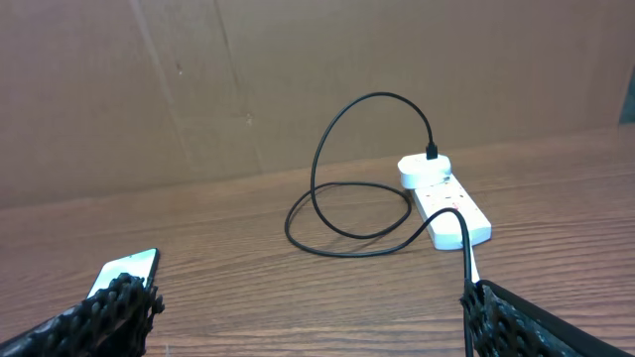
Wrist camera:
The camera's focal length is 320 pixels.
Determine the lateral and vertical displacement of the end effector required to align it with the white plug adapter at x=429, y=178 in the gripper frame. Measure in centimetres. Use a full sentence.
The in-plane displacement from the gripper axis to the white plug adapter at x=429, y=178 amounts to 15.4 cm to the right and 11.3 cm down.
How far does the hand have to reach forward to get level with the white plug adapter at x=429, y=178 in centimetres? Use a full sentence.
In the pointing direction, the distance still to close between the jaws and the white plug adapter at x=429, y=178 is 32.7 cm.
